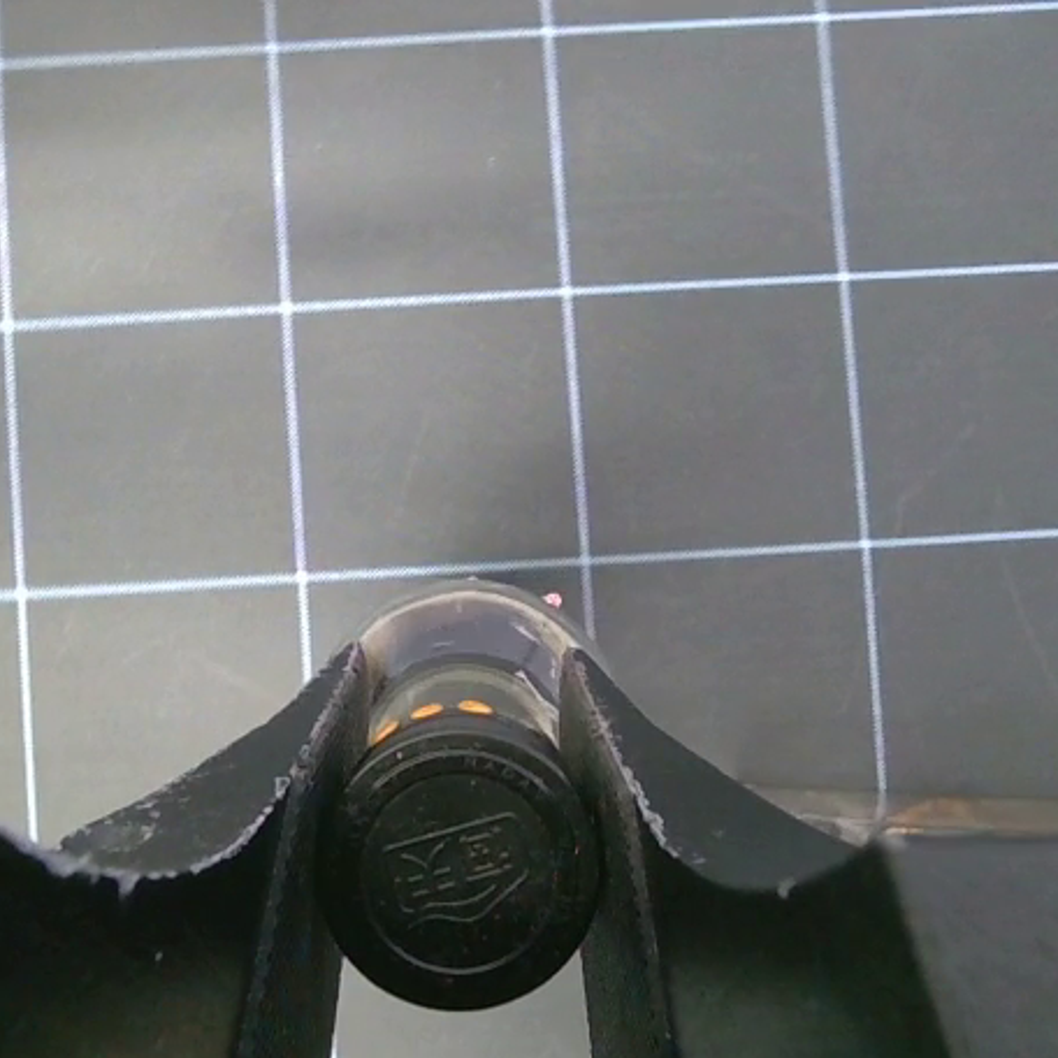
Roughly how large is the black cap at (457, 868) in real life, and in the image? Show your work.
Actual size ≈ 3.1 cm
Endpoints: (392, 738), (520, 993)
Apparent size = √((520 − 392)² + (993 − 738)²) = 285 px
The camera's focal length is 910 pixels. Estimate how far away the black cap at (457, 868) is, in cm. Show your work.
Distance = focal length × actual size ÷ apparent size = 910 × 3.1 ÷ 285 = 9.9 cm
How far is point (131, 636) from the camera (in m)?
0.346
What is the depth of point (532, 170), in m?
0.351
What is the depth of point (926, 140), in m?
0.351
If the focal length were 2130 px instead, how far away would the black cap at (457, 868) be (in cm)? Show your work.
Distance = focal length × actual size ÷ apparent size = 2130 × 3.1 ÷ 285 = 23.2 cm
